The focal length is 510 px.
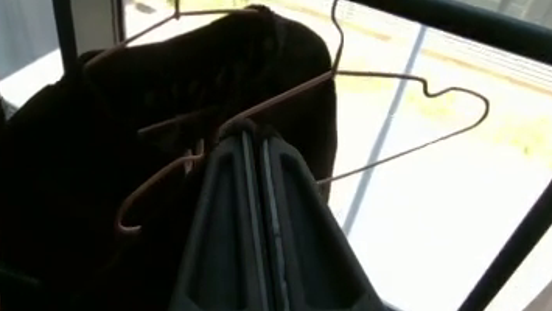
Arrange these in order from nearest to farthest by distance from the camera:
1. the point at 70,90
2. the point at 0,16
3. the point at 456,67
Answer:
the point at 70,90 → the point at 456,67 → the point at 0,16

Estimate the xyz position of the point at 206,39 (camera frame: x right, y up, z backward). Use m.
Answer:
(-0.079, 0.128, -0.557)

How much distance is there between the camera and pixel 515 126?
1101 millimetres

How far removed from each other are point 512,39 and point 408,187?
99.6 centimetres

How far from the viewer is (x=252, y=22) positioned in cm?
55.9

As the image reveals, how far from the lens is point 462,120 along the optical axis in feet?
3.79

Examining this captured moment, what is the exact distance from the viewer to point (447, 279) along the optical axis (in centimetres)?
142.3

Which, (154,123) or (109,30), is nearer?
(154,123)

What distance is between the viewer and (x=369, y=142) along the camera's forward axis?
130.9 cm

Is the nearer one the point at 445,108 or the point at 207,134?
the point at 207,134

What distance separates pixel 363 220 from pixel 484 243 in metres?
0.32

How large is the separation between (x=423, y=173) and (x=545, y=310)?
1.415 ft

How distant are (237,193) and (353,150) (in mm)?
1263

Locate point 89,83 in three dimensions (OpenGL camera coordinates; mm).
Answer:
(-183, 71, -478)

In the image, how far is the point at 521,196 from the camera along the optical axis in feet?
3.87

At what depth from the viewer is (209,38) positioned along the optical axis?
557 millimetres

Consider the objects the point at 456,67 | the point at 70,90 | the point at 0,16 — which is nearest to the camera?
the point at 70,90

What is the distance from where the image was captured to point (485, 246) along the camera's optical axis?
1300 millimetres

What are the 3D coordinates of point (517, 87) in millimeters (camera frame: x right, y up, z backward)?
(468, 132, -1056)

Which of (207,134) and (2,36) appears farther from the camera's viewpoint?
(2,36)

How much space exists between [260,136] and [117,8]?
1461 mm

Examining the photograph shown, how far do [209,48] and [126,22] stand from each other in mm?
1029

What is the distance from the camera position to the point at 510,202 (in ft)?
3.96
